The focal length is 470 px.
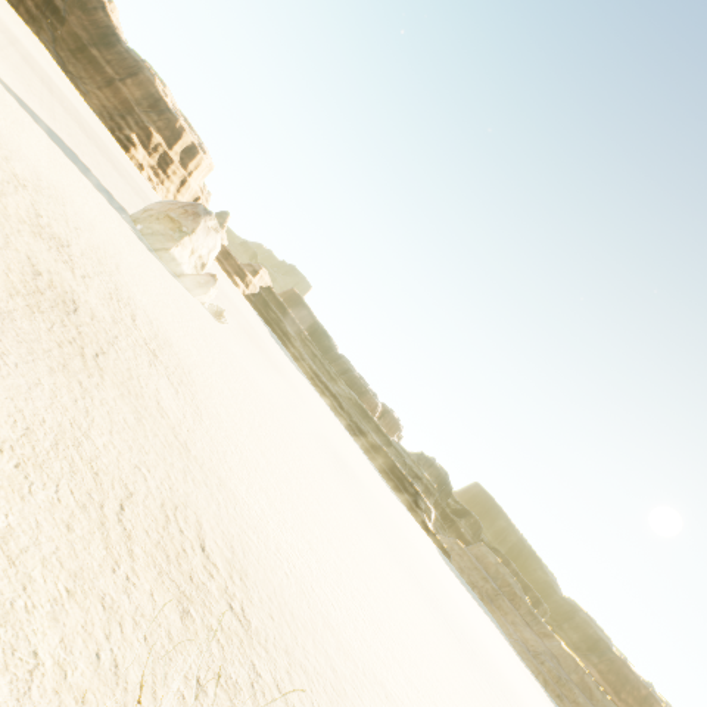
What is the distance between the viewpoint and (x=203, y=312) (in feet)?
88.7

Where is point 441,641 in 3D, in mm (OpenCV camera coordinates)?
(3736, 12249, 19550)

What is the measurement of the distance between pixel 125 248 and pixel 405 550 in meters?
27.8

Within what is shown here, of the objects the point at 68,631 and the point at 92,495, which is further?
the point at 92,495

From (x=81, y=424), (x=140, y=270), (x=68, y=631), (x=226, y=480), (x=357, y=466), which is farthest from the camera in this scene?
(x=357, y=466)

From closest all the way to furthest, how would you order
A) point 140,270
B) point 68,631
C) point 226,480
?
point 68,631 < point 226,480 < point 140,270

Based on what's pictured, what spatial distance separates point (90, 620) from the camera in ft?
13.3

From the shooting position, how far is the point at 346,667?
27.2 ft

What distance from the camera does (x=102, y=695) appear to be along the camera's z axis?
363 centimetres

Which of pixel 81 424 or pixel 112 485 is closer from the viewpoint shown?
pixel 112 485

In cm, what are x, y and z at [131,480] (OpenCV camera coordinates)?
(-293, 170, 637)

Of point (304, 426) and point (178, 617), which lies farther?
point (304, 426)

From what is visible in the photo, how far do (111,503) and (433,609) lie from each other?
24.0 m

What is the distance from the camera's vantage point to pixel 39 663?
3.39 m

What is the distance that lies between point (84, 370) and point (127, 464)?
75.8 inches

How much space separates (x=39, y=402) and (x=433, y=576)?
41.6m

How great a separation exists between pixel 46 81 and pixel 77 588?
54526mm

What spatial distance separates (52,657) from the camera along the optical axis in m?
3.51

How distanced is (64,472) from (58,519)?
0.75 meters

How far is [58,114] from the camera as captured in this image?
33.0 meters

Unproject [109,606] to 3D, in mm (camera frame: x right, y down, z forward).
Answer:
(-2223, 2320, 4379)

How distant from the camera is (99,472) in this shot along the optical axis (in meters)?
5.84

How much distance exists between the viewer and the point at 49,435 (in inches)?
216
